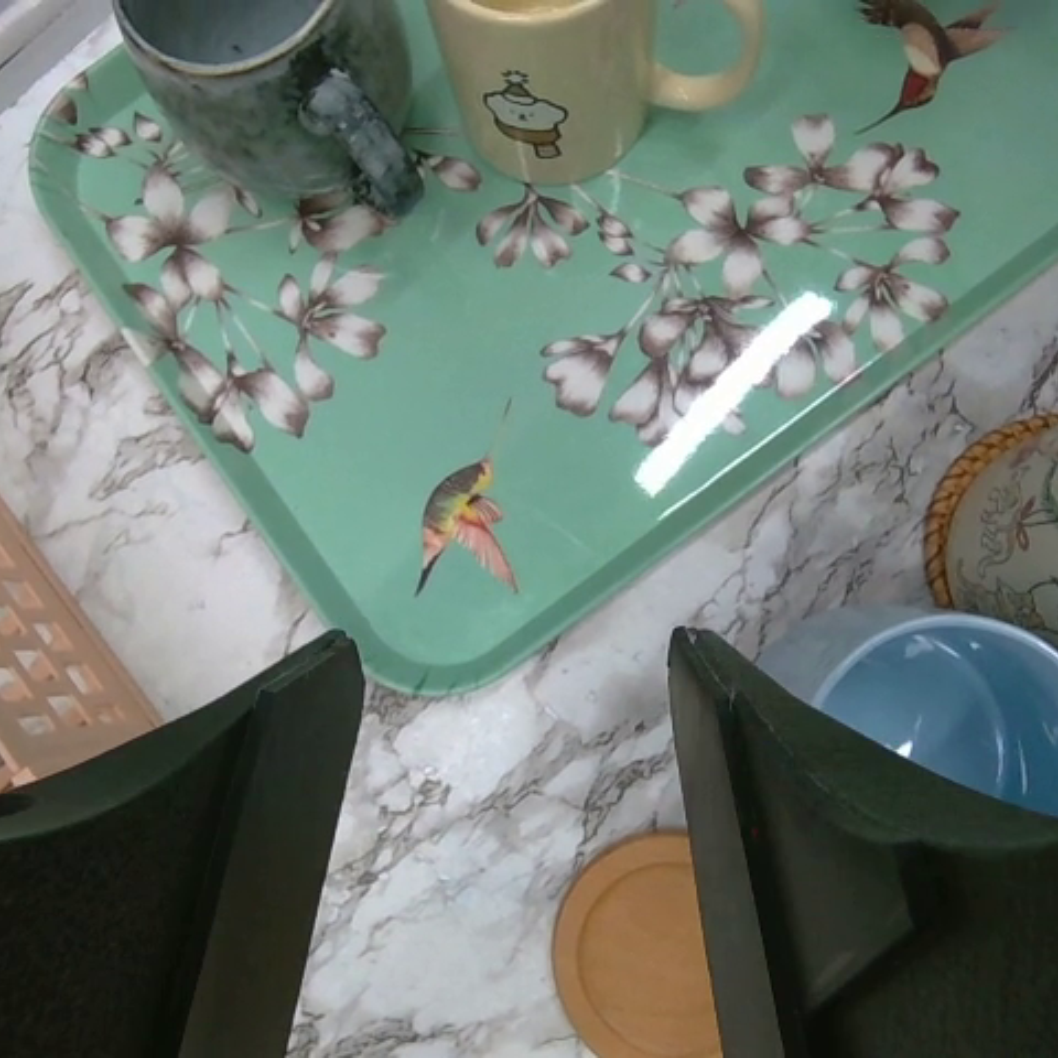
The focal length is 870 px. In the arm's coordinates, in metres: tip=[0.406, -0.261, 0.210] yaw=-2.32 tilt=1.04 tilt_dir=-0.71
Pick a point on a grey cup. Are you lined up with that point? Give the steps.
Grey cup: pixel (261, 78)
Going straight down, the gripper lands at: (565, 669)
Error right in the picture ≈ -0.092 m
Error up in the picture ≈ 0.187 m
Picture right, in the arm's axes = (cos(yaw), sin(yaw)) = (cos(-2.32), sin(-2.32)) = (-0.681, -0.732)
Picture up, in the arm's axes = (-sin(yaw), cos(yaw)) = (0.732, -0.681)
Move = error right × picture right + error up × picture up = -0.092 × (-0.681, -0.732) + 0.187 × (0.732, -0.681) = (0.200, -0.060) m
New position = tip + move = (0.406, -0.261) + (0.200, -0.060) = (0.606, -0.321) m
Distance to move = √(0.200² + (-0.060)²) = 0.209 m
Lined up (within 0.02 m)? 0.209 ≥ 0.02, so no
